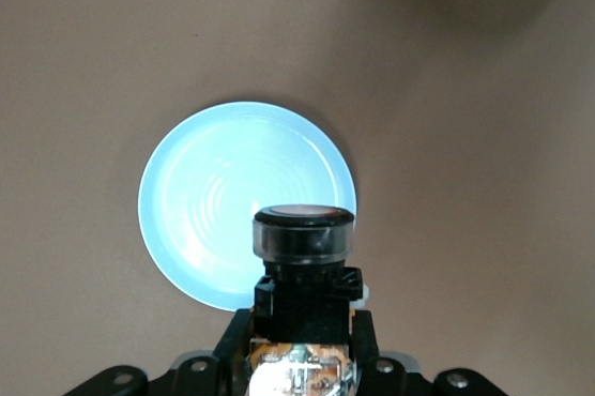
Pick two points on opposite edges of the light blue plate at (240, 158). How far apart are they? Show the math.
True span ≈ 18.1 cm
Opposite edges: (158, 265), (314, 125)
Span in the image = √((314 − 158)² + (265 − 125)²) = 210 px
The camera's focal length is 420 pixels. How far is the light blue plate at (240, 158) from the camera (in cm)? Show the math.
Depth = focal length × true span ÷ span in the image = 420 × 18.1 ÷ 210 = 36.2 cm
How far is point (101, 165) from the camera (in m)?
0.354
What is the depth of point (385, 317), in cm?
41.0
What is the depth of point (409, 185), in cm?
38.9
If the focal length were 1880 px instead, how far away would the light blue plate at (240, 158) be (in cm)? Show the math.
Depth = focal length × true span ÷ span in the image = 1880 × 18.1 ÷ 210 = 162.0 cm
